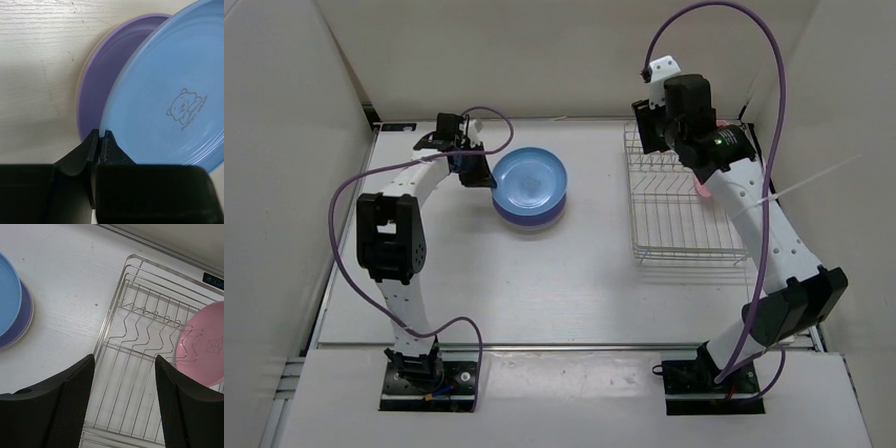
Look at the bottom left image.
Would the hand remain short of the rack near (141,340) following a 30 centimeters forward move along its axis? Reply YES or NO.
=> NO
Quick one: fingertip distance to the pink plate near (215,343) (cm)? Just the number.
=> 31.3
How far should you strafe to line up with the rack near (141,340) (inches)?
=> right 1.1
